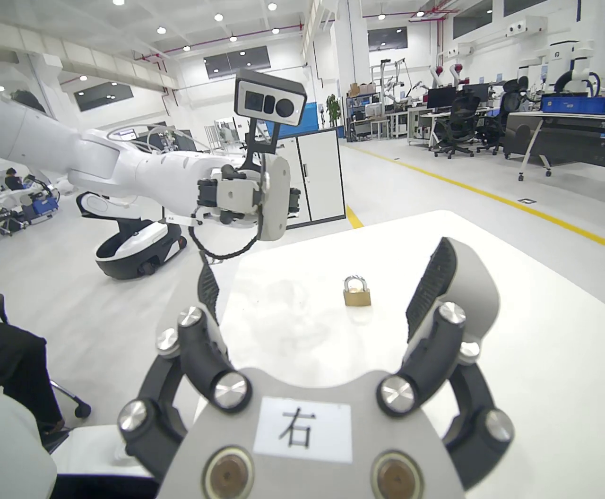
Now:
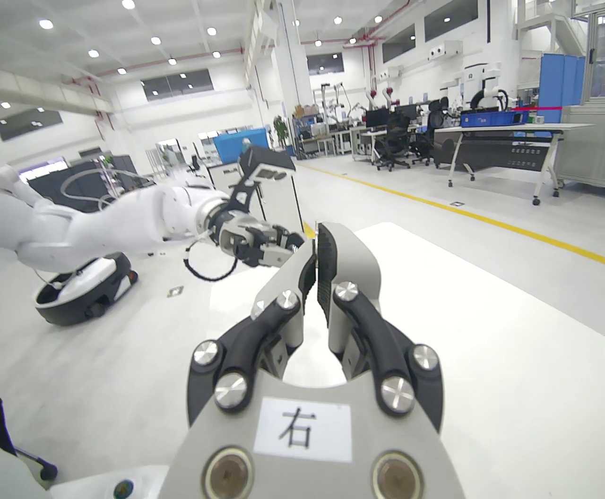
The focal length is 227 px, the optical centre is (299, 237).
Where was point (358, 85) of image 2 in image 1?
[423, 62]
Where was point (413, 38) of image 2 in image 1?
[490, 12]
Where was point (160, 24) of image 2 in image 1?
[224, 1]
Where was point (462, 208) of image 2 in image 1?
[533, 206]
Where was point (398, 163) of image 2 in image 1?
[460, 150]
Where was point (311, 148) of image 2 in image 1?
[363, 129]
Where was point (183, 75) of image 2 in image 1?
[243, 53]
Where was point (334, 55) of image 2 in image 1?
[398, 29]
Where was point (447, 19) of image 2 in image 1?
out of view
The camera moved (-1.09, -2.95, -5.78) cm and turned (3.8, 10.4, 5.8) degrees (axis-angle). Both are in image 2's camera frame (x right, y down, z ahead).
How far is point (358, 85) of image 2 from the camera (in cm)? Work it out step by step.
Same point in image 1: (423, 62)
Lens distortion: too large to triangulate
Depth ≈ 723.2 cm
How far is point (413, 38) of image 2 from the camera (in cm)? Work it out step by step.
Same point in image 1: (490, 12)
Lens distortion: too large to triangulate
Depth ≈ 627.2 cm
